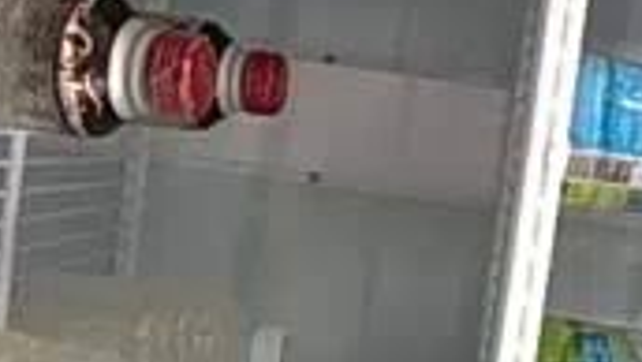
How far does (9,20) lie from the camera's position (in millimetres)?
360

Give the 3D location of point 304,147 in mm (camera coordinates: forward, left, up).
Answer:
(642, 10, 26)

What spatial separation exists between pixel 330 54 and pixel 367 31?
3.4 centimetres

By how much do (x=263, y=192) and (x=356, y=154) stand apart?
0.259 ft

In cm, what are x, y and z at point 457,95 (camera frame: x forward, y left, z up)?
(61.0, -10.3, 6.5)

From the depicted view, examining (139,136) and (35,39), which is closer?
(35,39)

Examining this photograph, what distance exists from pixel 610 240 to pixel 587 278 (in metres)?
0.04

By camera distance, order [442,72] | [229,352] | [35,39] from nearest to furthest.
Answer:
[35,39] → [229,352] → [442,72]

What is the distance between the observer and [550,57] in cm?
26.8

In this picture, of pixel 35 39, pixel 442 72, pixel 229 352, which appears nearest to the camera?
pixel 35 39

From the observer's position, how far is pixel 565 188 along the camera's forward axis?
0.32m

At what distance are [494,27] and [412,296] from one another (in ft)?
0.71

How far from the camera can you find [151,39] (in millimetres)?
371

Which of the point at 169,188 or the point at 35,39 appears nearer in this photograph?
the point at 35,39

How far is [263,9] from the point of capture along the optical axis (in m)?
0.65

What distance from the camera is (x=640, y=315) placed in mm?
606

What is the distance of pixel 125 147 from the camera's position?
2.140ft

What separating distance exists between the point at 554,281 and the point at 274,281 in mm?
221

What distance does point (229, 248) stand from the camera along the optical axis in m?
0.67

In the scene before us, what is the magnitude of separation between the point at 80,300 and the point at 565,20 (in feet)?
1.20

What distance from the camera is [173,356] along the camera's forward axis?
19.81 inches

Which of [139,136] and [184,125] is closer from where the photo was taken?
[184,125]

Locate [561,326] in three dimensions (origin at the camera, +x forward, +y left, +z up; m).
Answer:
(0.455, -0.139, -0.085)
